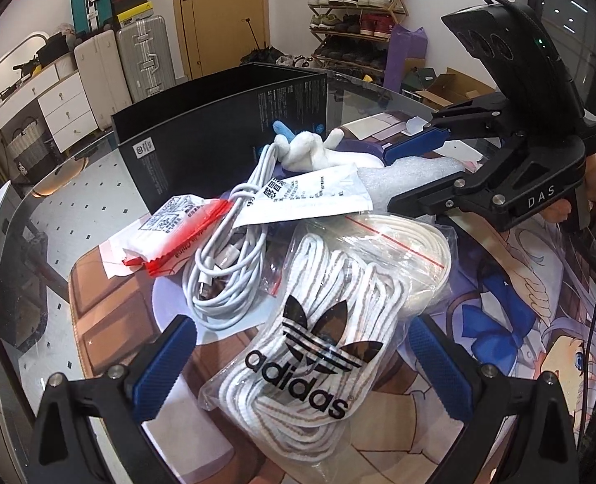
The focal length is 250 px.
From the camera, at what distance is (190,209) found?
131 mm

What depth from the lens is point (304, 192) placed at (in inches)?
5.38

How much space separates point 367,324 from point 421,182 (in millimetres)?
105

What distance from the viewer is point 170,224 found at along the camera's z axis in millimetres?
123

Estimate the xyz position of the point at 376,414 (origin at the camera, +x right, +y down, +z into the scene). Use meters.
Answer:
(0.037, 0.084, 0.098)

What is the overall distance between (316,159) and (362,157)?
0.038m

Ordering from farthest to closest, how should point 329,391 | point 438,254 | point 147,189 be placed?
point 147,189 → point 438,254 → point 329,391

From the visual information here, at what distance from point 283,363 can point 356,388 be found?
0.097 ft

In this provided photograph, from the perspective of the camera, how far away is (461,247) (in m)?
0.158

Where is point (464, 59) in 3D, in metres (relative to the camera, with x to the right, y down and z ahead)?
(0.937, -1.045, 0.922)

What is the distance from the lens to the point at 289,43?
1836 millimetres

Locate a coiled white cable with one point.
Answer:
(227,271)

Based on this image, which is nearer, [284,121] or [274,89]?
[274,89]

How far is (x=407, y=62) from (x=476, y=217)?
4.548ft

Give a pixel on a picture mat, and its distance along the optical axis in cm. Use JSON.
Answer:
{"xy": [511, 298], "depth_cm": 13.0}

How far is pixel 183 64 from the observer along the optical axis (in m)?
1.676

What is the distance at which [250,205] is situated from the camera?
13.3 centimetres

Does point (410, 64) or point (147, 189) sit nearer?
point (147, 189)

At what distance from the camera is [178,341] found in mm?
87
